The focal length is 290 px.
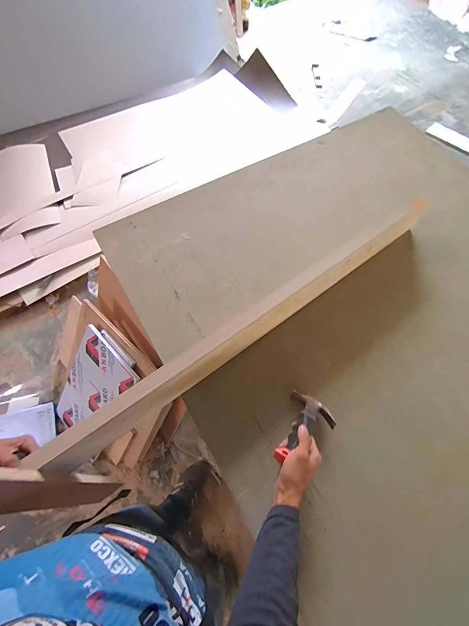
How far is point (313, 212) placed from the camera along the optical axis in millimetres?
867

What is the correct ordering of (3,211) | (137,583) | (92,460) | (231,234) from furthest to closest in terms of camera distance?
(3,211) → (92,460) → (231,234) → (137,583)

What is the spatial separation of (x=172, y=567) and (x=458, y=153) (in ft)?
9.229

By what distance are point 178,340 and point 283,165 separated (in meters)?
0.677

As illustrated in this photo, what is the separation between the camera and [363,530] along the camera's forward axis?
20.56 inches

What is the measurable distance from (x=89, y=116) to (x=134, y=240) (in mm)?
1946

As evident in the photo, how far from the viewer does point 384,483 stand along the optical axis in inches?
21.37

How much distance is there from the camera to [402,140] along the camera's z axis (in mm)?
1012

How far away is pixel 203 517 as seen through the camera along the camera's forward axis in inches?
46.36

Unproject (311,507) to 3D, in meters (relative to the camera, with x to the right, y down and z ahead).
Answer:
(0.148, 0.374, 0.562)

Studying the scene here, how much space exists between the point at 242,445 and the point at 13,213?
1.901 meters

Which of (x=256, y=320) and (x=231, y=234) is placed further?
(x=231, y=234)

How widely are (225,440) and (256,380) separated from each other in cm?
15.8

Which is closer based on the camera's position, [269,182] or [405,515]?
[405,515]

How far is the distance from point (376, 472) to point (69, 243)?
1867 millimetres

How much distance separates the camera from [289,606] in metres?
0.386

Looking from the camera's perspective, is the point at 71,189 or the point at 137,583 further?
the point at 71,189

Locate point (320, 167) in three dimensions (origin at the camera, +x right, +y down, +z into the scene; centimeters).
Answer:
(27.6, -46.9, 93.9)

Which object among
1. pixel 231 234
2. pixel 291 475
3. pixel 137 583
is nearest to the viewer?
pixel 137 583

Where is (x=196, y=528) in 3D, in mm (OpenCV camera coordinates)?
(-152, 856, 1158)

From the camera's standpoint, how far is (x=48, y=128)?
6.730ft

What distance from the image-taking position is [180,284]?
0.776m

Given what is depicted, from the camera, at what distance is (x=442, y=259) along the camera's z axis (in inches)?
33.12
